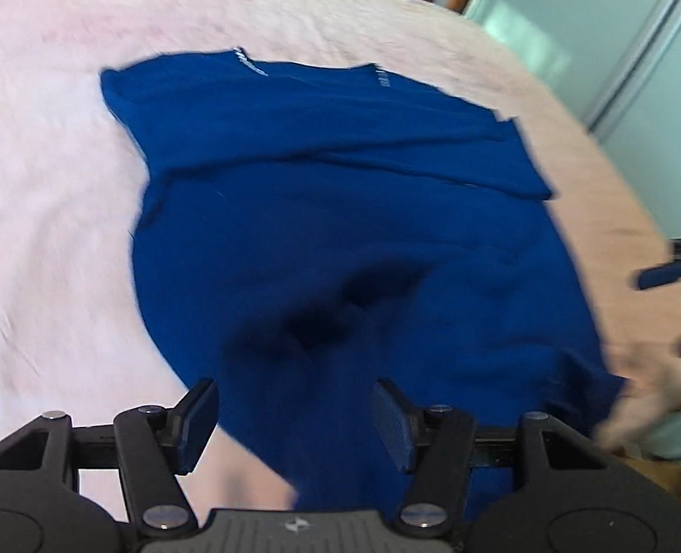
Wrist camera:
### Work out how far the spot at pixel x=221, y=37 is from the camera's viewpoint.
455 mm

### Please report how much more distance separates the camera from the spot at pixel x=506, y=144 than from the spot at pixel x=489, y=353.
232 mm

### From the viewpoint of this shot, is the spot at pixel x=46, y=198 under 600 mm away? Return a boolean.
true

### What's the range from the camera to the spot at pixel x=40, y=7?
382 mm

### Nearer to camera: the spot at pixel x=555, y=208, or the spot at pixel x=382, y=362?
the spot at pixel x=382, y=362

### How far from the spot at pixel x=555, y=208 is the spot at pixel x=221, y=37?
448 mm

### what's the real distance the spot at pixel x=46, y=198 to the spot at pixel x=382, y=362
241 mm

